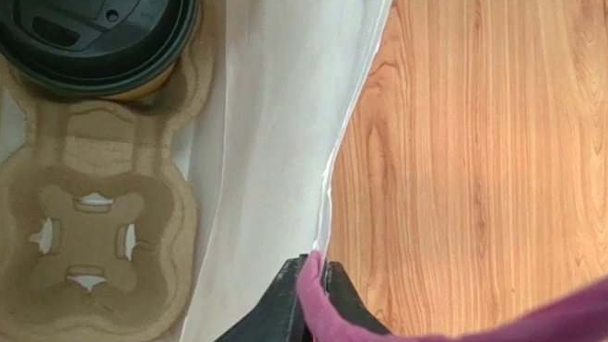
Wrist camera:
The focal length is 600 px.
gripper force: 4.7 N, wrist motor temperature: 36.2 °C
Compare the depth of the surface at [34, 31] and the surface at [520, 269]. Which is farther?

the surface at [520, 269]

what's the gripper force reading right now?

4.7 N

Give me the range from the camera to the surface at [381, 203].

406 mm

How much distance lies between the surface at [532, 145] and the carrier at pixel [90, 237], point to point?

322 mm

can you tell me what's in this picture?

a brown cardboard drink carrier with a black-lidded cup in it sits on the left next to some white material, with a wood-look surface on the right and a dark gripper and something pink at the bottom.

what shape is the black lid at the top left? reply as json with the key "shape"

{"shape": "round"}

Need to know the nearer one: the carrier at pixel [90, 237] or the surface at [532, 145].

the carrier at pixel [90, 237]

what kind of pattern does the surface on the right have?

wood grain

